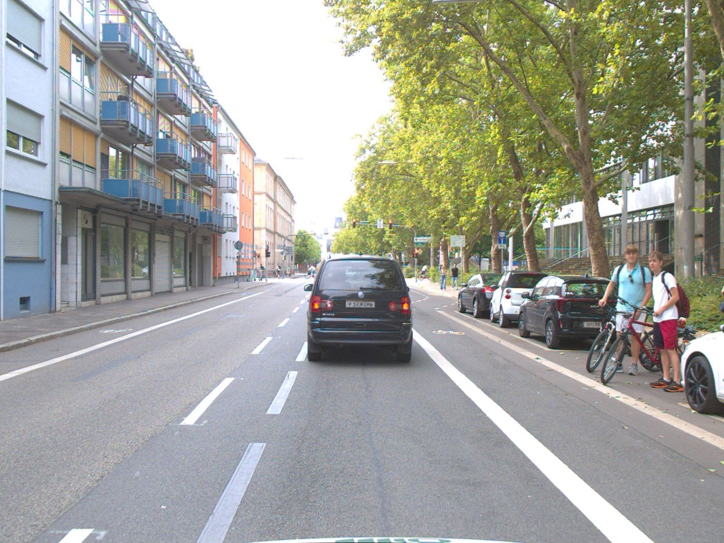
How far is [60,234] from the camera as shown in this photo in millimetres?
23182

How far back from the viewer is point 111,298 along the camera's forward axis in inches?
1131

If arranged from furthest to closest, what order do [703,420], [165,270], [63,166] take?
[165,270]
[63,166]
[703,420]

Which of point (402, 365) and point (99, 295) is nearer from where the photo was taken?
point (402, 365)

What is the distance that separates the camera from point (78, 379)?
34.7 ft

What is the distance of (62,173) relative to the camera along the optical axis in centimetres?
2375

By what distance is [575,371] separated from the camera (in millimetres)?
11631

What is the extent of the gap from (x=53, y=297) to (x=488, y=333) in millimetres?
13394

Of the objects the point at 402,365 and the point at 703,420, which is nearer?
the point at 703,420

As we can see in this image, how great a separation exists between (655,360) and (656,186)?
139 ft

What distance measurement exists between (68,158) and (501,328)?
603 inches

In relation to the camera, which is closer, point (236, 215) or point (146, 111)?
point (146, 111)

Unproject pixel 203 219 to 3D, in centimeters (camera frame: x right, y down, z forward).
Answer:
(-939, -294, 4329)

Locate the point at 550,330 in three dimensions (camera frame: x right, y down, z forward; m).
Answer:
(3.96, 1.18, 15.39)

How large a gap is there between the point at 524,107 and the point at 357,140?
96.4 ft

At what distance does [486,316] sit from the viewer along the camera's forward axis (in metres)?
24.5

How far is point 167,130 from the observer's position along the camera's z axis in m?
38.3

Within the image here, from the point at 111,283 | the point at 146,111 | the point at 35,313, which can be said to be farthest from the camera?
the point at 146,111

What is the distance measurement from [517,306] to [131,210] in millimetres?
17140

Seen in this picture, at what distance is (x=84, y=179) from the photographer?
84.4 feet

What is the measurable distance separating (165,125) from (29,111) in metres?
16.8

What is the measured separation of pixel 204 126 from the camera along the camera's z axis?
1706 inches

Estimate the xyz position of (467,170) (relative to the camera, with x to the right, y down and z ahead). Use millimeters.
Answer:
(6531, -5950, 45185)
